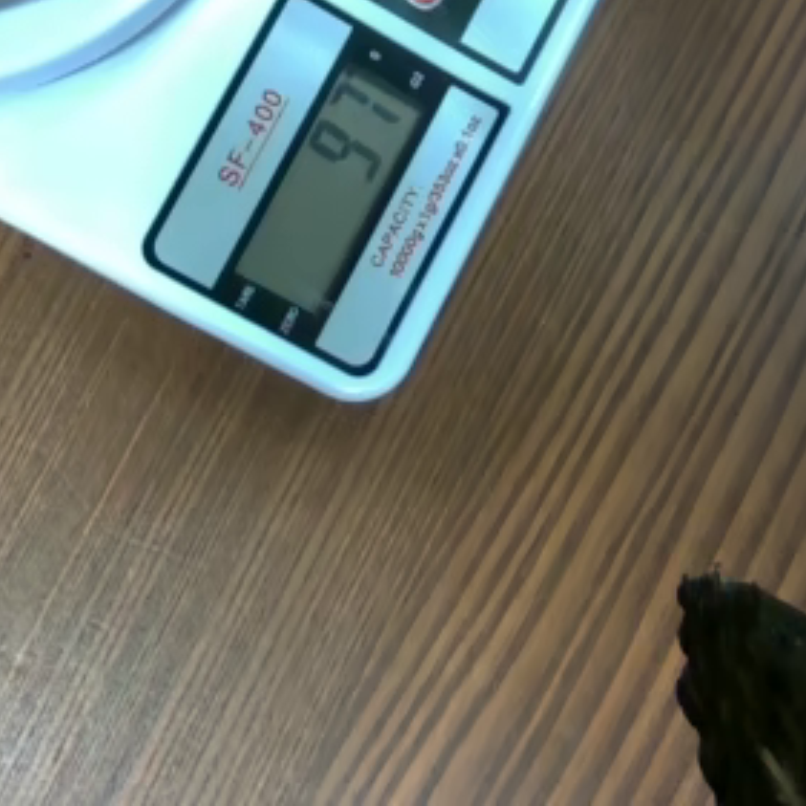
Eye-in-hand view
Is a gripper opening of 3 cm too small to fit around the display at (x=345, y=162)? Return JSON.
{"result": false}

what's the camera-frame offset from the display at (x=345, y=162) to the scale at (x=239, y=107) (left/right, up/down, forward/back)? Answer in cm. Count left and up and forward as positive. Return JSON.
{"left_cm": 2.3, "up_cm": 1.1, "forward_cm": -0.2}

